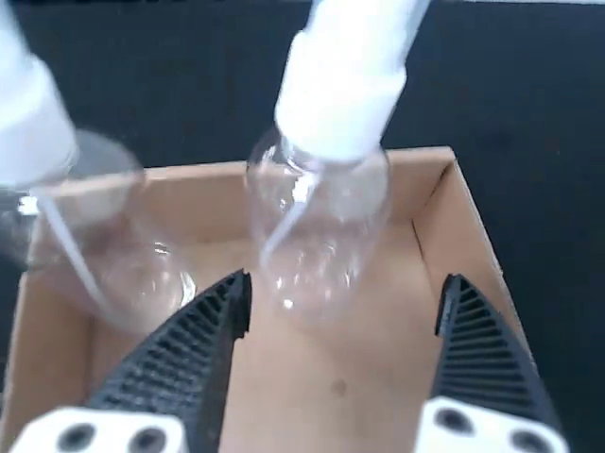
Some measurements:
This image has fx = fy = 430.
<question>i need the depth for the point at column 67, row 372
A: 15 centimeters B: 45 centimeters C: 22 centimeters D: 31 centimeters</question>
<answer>A: 15 centimeters</answer>
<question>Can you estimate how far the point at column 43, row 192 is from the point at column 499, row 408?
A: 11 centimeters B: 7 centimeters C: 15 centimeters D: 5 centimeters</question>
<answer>A: 11 centimeters</answer>
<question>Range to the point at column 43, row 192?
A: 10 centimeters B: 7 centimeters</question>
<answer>A: 10 centimeters</answer>
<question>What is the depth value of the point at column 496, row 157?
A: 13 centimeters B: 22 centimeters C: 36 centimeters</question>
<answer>B: 22 centimeters</answer>
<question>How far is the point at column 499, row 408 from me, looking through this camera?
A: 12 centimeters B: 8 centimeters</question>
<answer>B: 8 centimeters</answer>
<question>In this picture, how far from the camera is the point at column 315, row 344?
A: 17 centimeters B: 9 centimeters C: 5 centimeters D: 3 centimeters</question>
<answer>A: 17 centimeters</answer>
